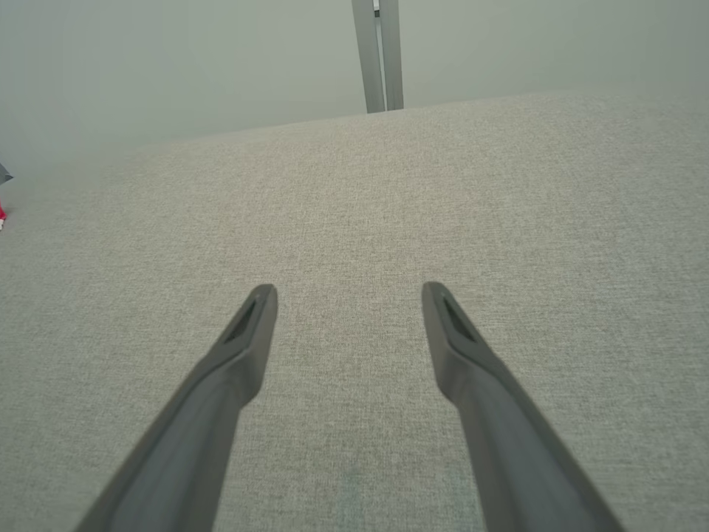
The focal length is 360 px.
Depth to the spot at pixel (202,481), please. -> 6.1 cm from the camera.
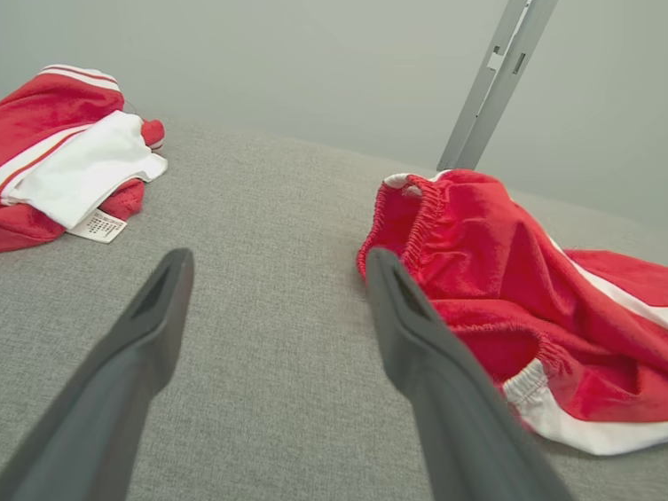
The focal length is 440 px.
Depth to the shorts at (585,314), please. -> 28.5 cm from the camera.
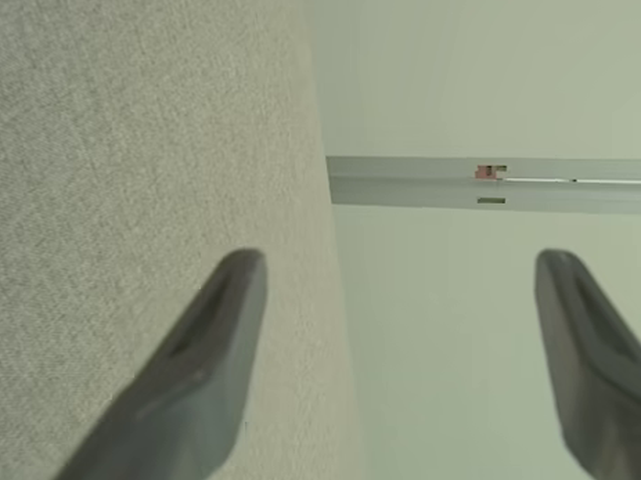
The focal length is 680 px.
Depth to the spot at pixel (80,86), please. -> 20.6 cm from the camera.
